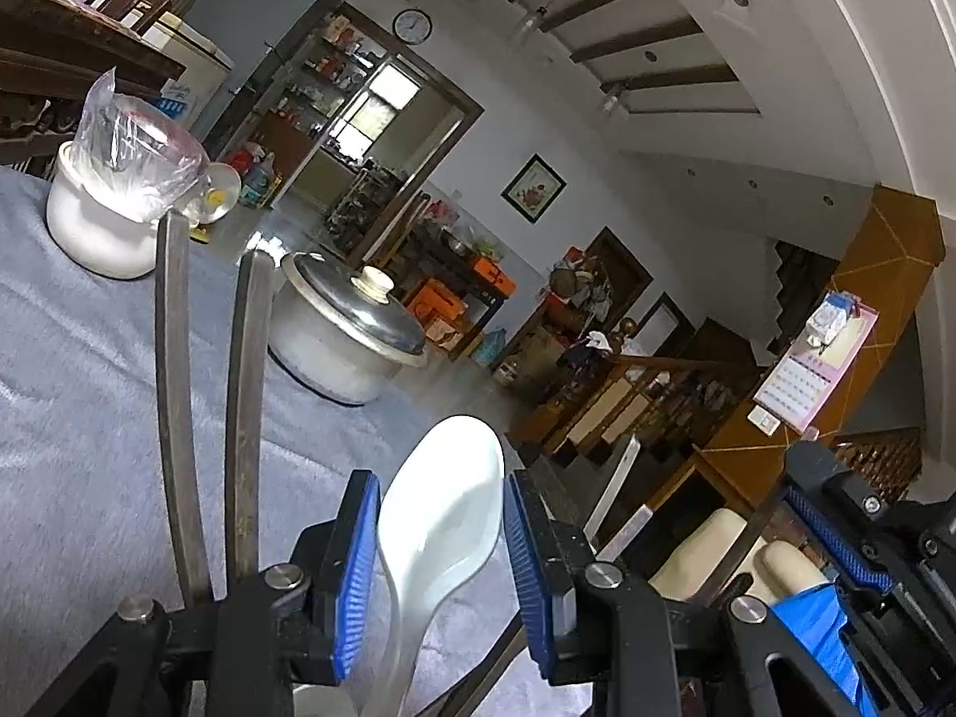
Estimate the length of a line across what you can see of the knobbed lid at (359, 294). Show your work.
True size ≈ 18.7 cm
Opposite edges: (294, 254), (424, 335)
Apparent size = √((424 − 294)² + (335 − 254)²) = 153 px
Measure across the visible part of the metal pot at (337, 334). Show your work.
True size ≈ 16.1 cm
Opposite edges: (332, 399), (364, 268)
Apparent size = √((364 − 332)² + (399 − 268)²) = 135 px
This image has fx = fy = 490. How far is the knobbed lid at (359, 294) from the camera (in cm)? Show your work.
Depth = focal length × true size / apparent size = 490 × 18.7 / 153 = 59.9 cm
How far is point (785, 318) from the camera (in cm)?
427.2
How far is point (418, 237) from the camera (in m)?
4.352
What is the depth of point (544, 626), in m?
0.071
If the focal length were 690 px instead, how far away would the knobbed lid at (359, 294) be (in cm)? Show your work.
Depth = focal length × true size / apparent size = 690 × 18.7 / 153 = 84.3 cm
